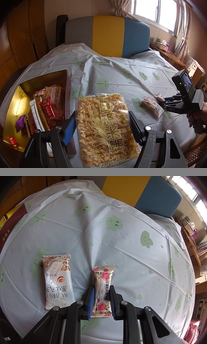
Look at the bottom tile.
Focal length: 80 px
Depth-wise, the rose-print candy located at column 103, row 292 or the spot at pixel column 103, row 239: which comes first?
The rose-print candy located at column 103, row 292
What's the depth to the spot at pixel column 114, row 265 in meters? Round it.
0.14 metres
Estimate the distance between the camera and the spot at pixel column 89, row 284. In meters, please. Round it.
0.12 metres
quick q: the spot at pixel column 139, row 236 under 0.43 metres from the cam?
Yes
